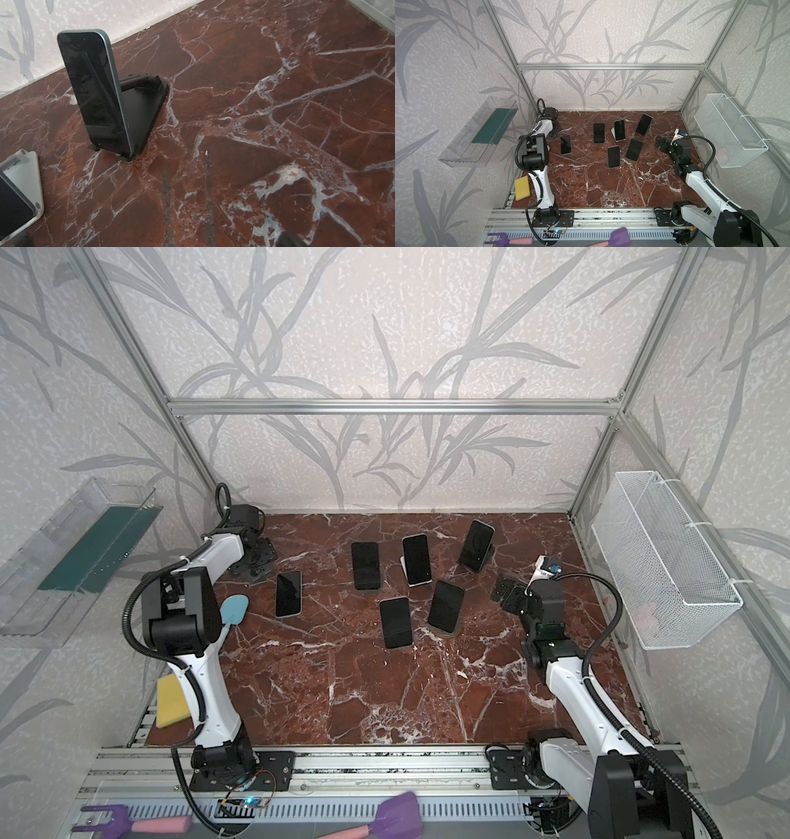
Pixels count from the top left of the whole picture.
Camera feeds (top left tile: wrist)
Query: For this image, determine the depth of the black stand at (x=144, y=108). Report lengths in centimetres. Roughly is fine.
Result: 34 centimetres from the camera.
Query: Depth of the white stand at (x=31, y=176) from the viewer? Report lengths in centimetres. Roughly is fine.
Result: It's 32 centimetres away.
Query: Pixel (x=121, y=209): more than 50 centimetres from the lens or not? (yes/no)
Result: no
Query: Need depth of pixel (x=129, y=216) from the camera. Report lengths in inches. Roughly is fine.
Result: It's roughly 11 inches from the lens.
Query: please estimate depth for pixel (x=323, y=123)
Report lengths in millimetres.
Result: 286 millimetres from the camera.
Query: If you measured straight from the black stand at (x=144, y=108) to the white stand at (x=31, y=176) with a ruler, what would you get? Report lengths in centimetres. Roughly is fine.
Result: Roughly 19 centimetres in a straight line.
